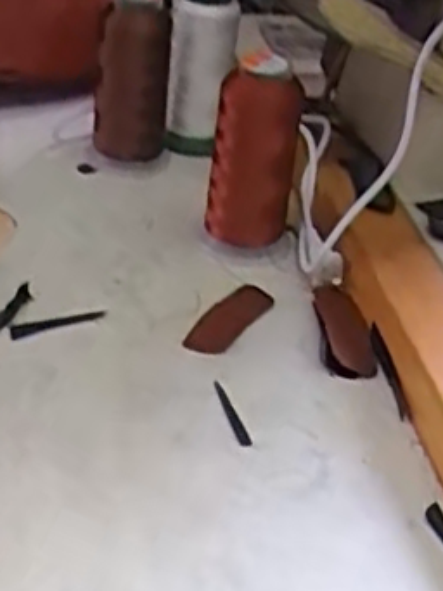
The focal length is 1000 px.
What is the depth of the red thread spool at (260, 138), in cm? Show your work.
Edges: (266, 52), (241, 247)
True span ≈ 11.5 cm
Span in pixels = √((266 - 241)² + (247 - 52)²) = 197 px
Distance from the camera = focal length × true span / span in pixels = 1000 × 11.5 / 197 = 58.4 cm
